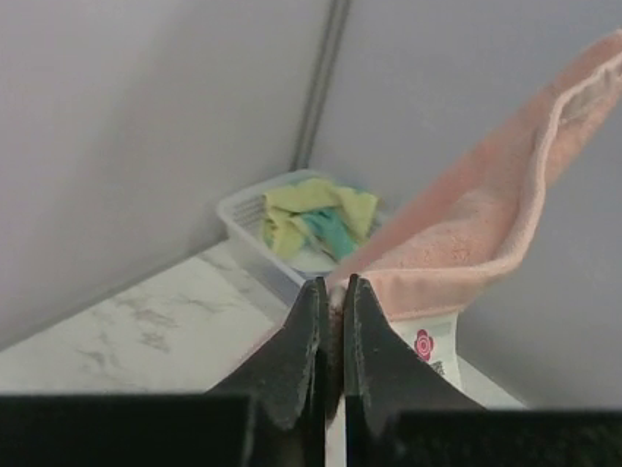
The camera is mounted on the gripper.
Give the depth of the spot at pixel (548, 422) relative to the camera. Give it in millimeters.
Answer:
About 34 millimetres.
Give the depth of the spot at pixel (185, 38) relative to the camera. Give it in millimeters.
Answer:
About 762 millimetres.
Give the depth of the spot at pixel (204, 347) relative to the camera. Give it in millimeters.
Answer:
About 880 millimetres.
